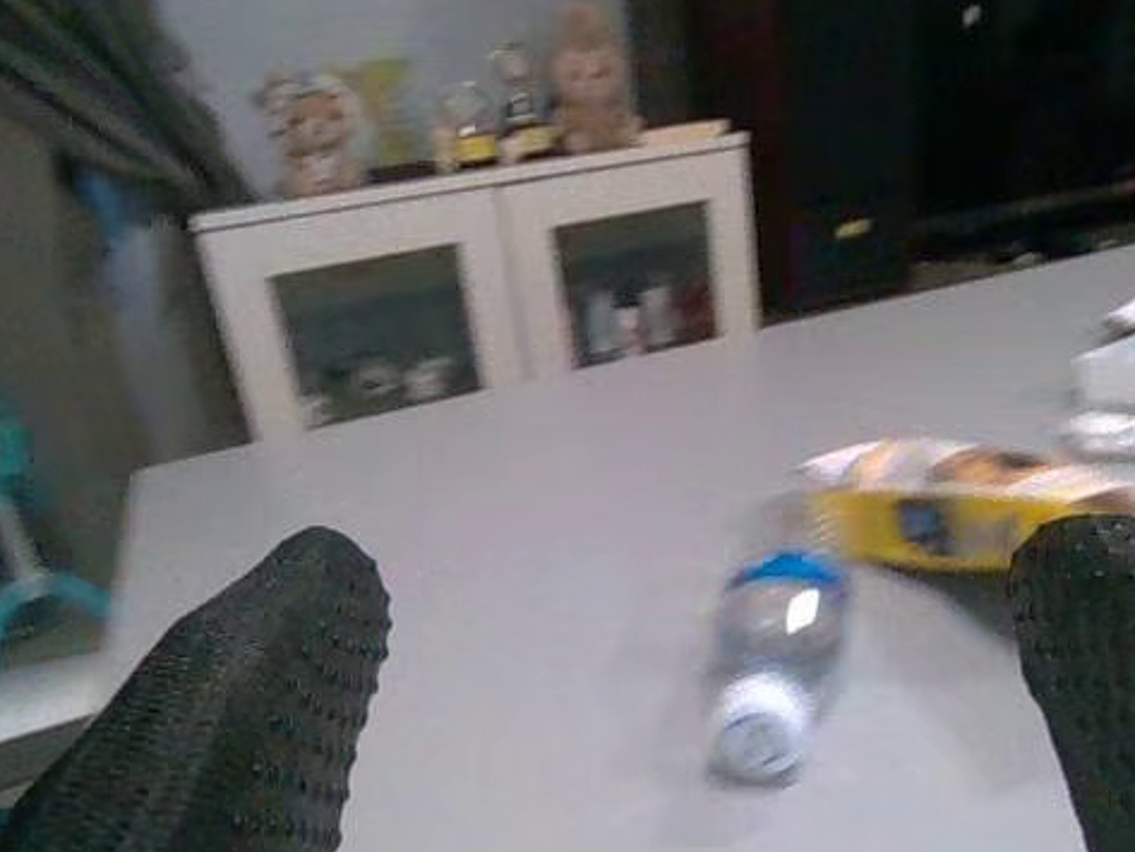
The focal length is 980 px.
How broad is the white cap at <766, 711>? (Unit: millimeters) 29 mm
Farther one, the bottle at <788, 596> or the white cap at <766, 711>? the bottle
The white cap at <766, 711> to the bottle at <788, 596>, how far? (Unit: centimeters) 6.0 cm
